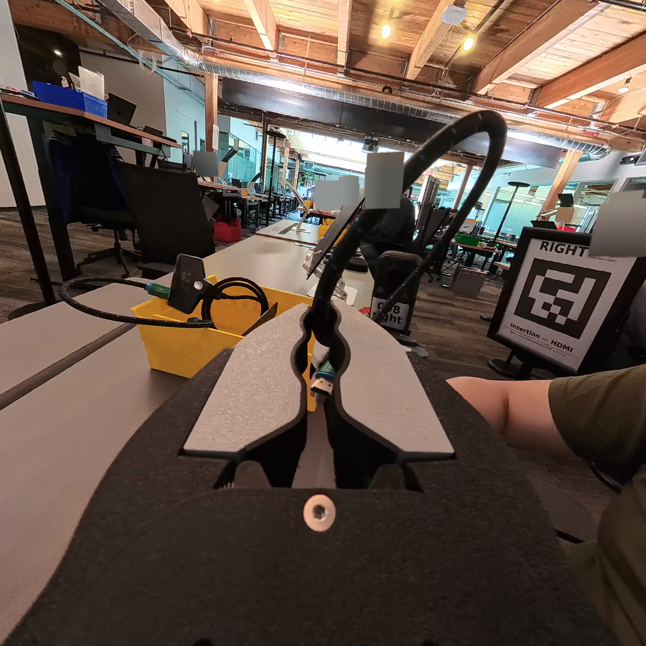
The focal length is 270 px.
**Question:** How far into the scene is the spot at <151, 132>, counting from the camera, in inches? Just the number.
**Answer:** 89.5

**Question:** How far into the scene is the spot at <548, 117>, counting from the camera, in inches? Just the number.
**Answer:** 193.8

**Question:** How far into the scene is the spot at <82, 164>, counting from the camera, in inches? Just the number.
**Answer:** 89.7

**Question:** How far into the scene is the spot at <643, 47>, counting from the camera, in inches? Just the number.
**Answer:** 129.4

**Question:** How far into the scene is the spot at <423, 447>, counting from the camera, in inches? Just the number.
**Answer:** 2.5

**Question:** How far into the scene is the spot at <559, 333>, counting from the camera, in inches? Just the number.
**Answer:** 25.2

